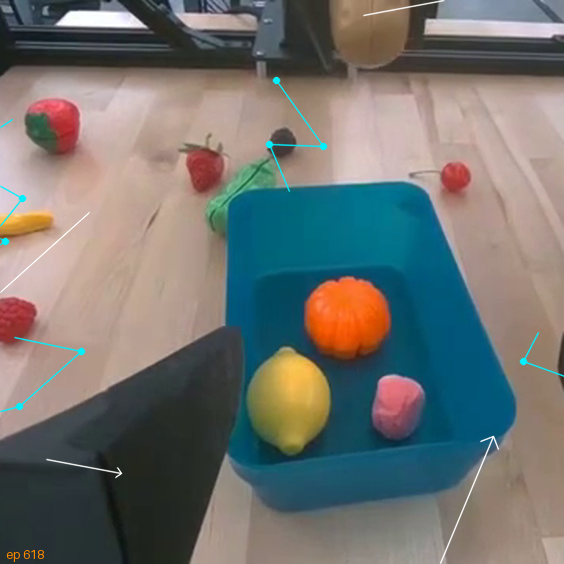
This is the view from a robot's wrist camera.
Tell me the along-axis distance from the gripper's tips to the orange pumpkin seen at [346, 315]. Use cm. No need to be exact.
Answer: It's 18 centimeters.
